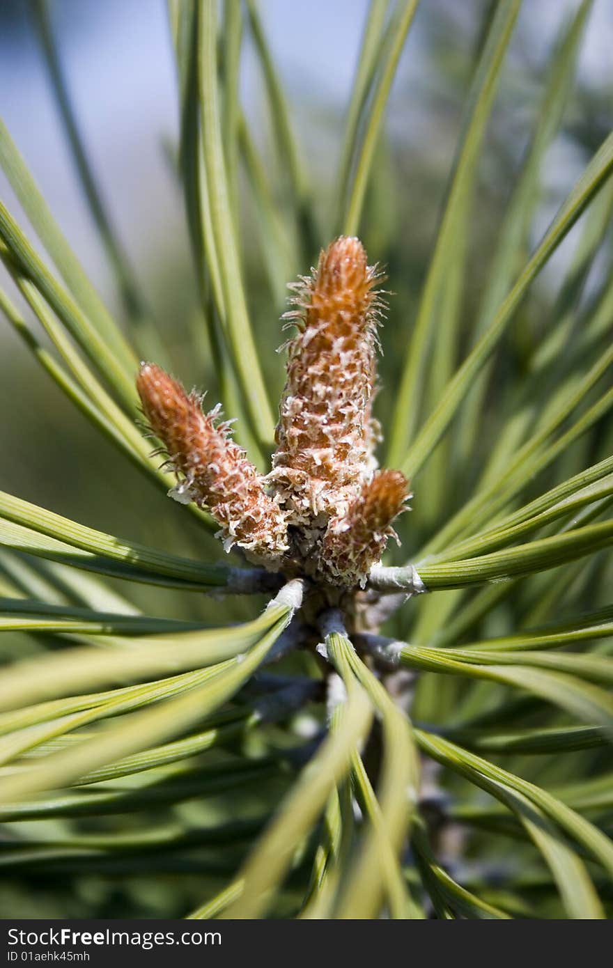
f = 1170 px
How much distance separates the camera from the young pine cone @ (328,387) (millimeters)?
100 mm.
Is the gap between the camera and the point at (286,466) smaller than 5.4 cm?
No.
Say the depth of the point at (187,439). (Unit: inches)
3.8 in.
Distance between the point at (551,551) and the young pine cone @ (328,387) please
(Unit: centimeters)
2.4 cm.
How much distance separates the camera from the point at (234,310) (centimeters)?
11.3 cm.
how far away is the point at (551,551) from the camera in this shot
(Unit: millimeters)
89 mm.
